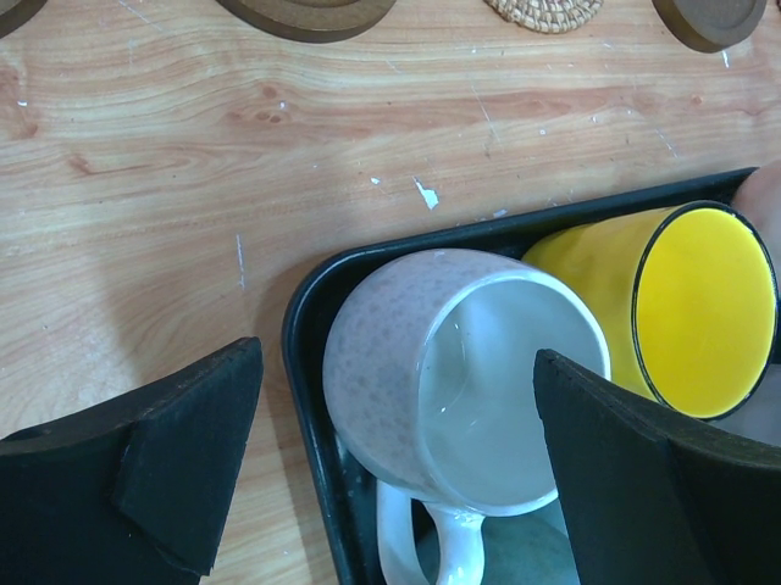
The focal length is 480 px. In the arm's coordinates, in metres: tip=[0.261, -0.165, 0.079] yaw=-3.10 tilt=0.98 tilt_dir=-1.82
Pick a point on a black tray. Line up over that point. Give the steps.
Black tray: pixel (343, 482)
Spot straight below the gripper: (395, 356)
Gap right in the picture ≈ 0.003 m
Gap up in the picture ≈ -0.060 m
Picture right, in the arm's axes = (cos(yaw), sin(yaw)) = (cos(-3.10), sin(-3.10)) = (-0.999, -0.042)
Picture up, in the arm's axes = (-sin(yaw), cos(yaw)) = (0.042, -0.999)
Move = gap right × picture right + gap up × picture up = 0.003 × (-0.999, -0.042) + (-0.060) × (0.042, -0.999) = (-0.006, 0.060) m
Goal = tip + move = (0.261, -0.165) + (-0.006, 0.060) = (0.255, -0.105) m
Length of the move = √((-0.006)² + 0.060²) = 0.060 m
Lined up before the move (within 0.02 m)? 0.060 ≥ 0.02, so no
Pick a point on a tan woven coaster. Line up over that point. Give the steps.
Tan woven coaster: pixel (552, 17)
Spot straight below the gripper: (395, 356)
Gap right in the picture ≈ 0.110 m
Gap up in the picture ≈ 0.177 m
Picture right, in the arm's axes = (cos(yaw), sin(yaw)) = (cos(-3.10), sin(-3.10)) = (-0.999, -0.042)
Picture up, in the arm's axes = (-sin(yaw), cos(yaw)) = (0.042, -0.999)
Move = gap right × picture right + gap up × picture up = 0.110 × (-0.999, -0.042) + 0.177 × (0.042, -0.999) = (-0.102, -0.181) m
Goal = tip + move = (0.261, -0.165) + (-0.102, -0.181) = (0.159, -0.346) m
Length of the move = √((-0.102)² + (-0.181)²) = 0.208 m
Lined up before the move (within 0.02 m)? 0.208 ≥ 0.02, so no
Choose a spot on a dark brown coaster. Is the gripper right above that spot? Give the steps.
Dark brown coaster: pixel (310, 21)
Spot straight below the gripper: (395, 356)
Gap right in the picture ≈ -0.020 m
Gap up in the picture ≈ 0.136 m
Picture right, in the arm's axes = (cos(yaw), sin(yaw)) = (cos(-3.10), sin(-3.10)) = (-0.999, -0.042)
Picture up, in the arm's axes = (-sin(yaw), cos(yaw)) = (0.042, -0.999)
Move = gap right × picture right + gap up × picture up = -0.020 × (-0.999, -0.042) + 0.136 × (0.042, -0.999) = (0.026, -0.135) m
Goal = tip + move = (0.261, -0.165) + (0.026, -0.135) = (0.287, -0.300) m
Length of the move = √(0.026² + (-0.135)²) = 0.137 m
Lined up (within 0.02 m)? 0.137 ≥ 0.02, so no
